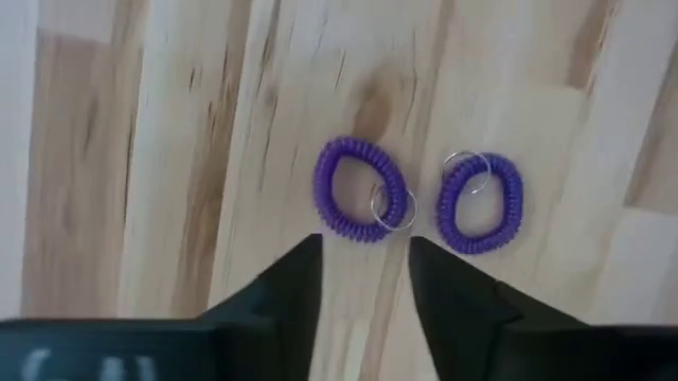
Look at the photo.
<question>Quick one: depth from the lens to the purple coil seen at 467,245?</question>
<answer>18.0 cm, roughly.</answer>
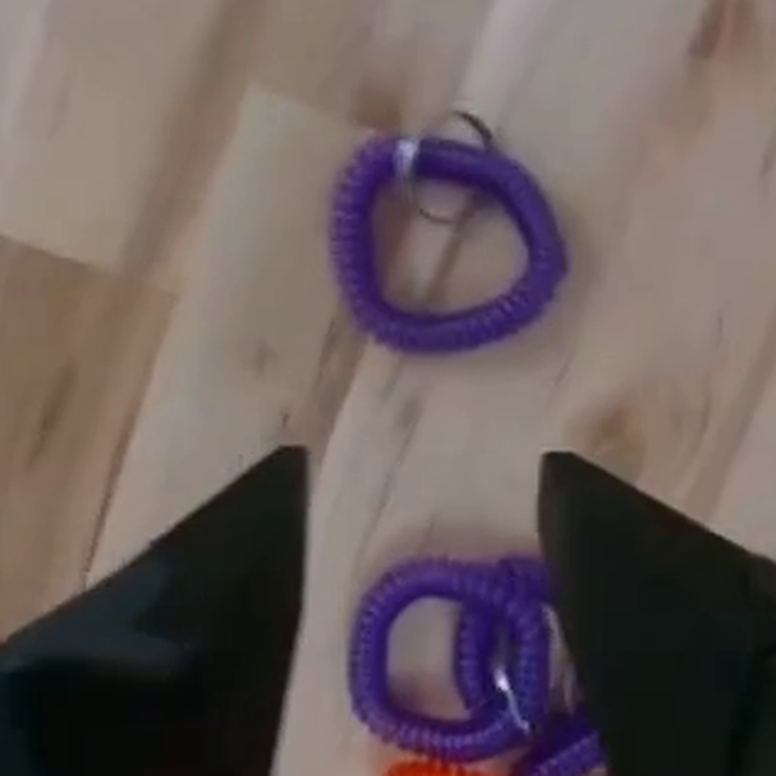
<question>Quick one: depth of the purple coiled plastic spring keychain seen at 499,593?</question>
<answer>18.4 cm, roughly.</answer>
